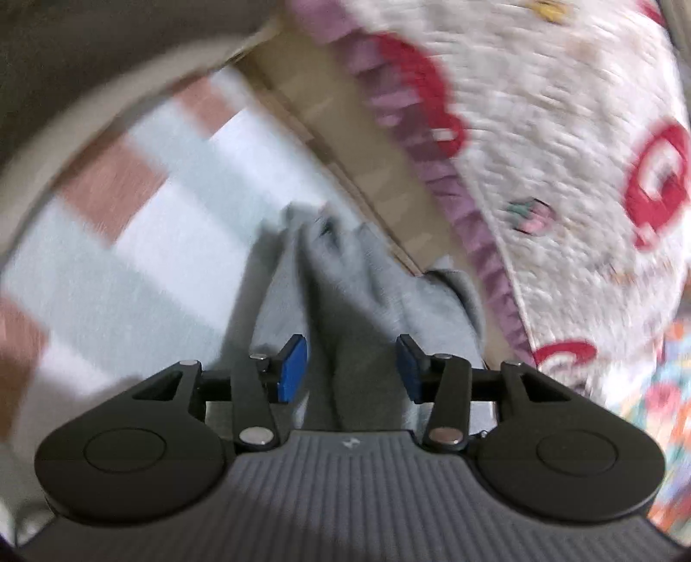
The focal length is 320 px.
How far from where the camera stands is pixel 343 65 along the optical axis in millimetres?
306

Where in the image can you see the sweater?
(345,295)

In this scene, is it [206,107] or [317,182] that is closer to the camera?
[206,107]

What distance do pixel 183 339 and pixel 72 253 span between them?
0.274ft

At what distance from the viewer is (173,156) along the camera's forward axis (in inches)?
7.87

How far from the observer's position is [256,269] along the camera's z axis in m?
0.24

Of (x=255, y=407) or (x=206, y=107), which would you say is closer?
(x=255, y=407)

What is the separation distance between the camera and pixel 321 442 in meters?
0.06

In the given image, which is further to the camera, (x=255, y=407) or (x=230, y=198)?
(x=230, y=198)

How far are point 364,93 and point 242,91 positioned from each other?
0.441ft

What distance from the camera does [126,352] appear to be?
0.450 feet

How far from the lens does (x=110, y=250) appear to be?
145mm

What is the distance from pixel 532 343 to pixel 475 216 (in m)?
0.36

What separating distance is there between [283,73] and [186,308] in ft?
0.96

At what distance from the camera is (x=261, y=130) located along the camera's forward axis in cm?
29.8

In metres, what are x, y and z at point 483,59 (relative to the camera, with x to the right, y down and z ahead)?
(0.139, -0.216, 0.264)

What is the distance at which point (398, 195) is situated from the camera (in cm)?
42.4

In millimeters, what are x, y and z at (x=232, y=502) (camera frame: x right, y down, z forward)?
(-20, 41, 43)
